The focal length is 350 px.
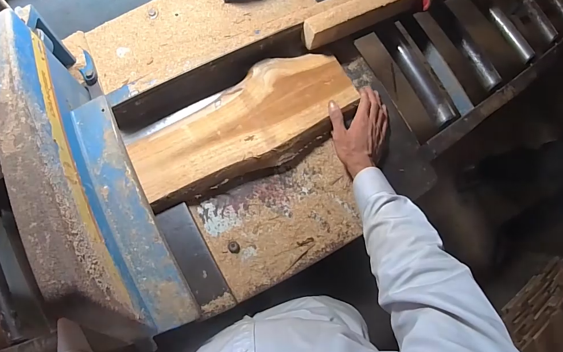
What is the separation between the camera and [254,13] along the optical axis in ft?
2.398

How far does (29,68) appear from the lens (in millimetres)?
363

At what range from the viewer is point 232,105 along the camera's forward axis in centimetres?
64.6

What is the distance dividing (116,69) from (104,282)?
50.7 centimetres

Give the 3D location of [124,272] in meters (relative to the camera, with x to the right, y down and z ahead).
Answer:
(-0.206, 0.137, 0.433)

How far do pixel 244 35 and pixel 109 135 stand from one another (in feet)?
1.181

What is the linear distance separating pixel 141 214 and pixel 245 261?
0.764 ft

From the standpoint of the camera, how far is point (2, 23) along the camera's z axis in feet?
1.074

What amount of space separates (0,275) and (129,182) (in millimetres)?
457

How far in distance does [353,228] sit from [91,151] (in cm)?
48.4

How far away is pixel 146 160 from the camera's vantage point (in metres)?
0.602

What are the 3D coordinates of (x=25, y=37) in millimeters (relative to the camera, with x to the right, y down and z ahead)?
(-361, -187, 375)

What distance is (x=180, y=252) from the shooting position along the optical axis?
2.020 feet

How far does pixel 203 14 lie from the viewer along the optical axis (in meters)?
0.717

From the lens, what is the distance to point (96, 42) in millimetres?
679

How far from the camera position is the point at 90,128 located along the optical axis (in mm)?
488

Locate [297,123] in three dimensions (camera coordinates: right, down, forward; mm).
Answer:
(29, -97, 650)
